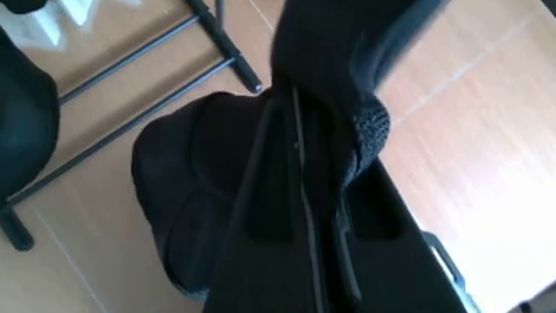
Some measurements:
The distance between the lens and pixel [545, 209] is 140 cm.
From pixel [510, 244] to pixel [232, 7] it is 110 cm.
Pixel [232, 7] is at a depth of 137 cm.
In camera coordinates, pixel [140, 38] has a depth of 132 cm.
